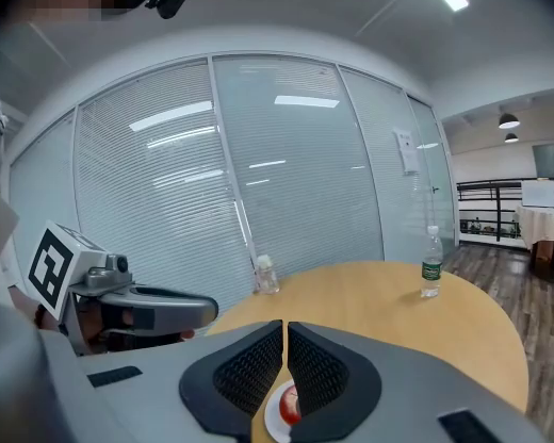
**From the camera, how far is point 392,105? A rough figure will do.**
1361 mm

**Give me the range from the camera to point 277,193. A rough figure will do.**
996 mm

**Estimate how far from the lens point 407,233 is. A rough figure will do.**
1343 mm

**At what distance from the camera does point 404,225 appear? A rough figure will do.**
1326 mm

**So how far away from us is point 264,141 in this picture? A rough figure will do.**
982 mm

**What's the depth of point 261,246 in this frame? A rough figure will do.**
964 mm

